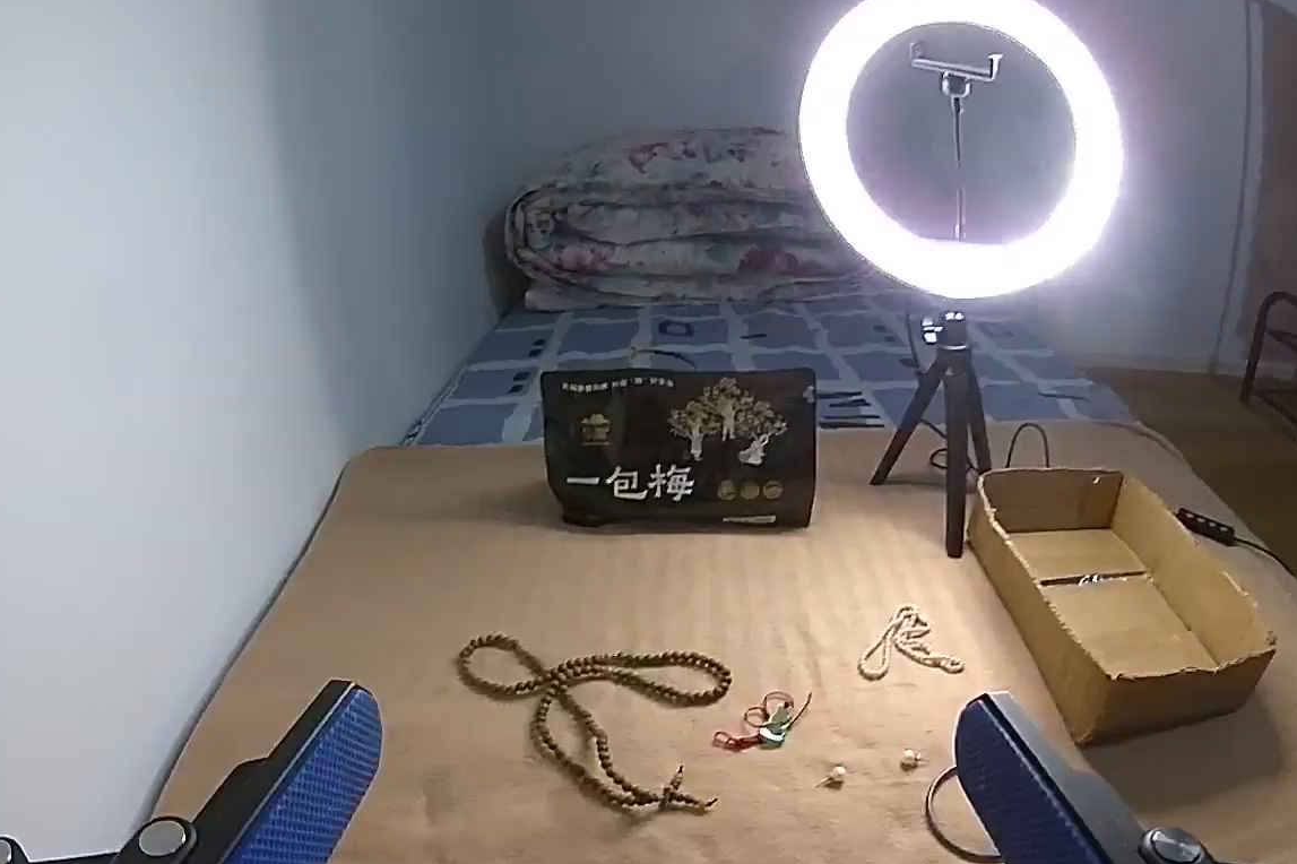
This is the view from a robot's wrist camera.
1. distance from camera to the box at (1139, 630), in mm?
448 mm
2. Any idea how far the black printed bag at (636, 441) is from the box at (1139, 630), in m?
0.454 m
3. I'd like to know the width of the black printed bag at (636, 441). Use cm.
13.3 cm
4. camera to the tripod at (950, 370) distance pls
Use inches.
21.9 in
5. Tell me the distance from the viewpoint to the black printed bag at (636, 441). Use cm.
60.2 cm
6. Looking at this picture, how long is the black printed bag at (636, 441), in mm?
237 mm
